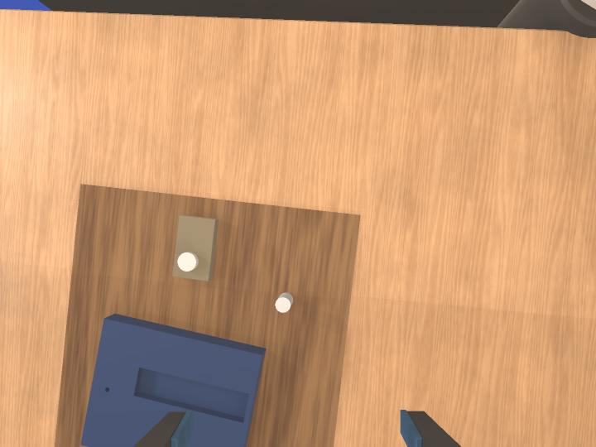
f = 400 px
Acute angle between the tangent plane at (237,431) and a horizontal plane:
0°
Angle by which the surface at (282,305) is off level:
0°
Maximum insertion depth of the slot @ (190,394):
1 centimetre
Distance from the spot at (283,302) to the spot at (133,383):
17 centimetres
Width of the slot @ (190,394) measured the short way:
3 centimetres
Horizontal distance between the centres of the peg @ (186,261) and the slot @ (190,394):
13 centimetres
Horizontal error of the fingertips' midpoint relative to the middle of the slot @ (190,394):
15 centimetres
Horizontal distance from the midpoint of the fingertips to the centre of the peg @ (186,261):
13 centimetres
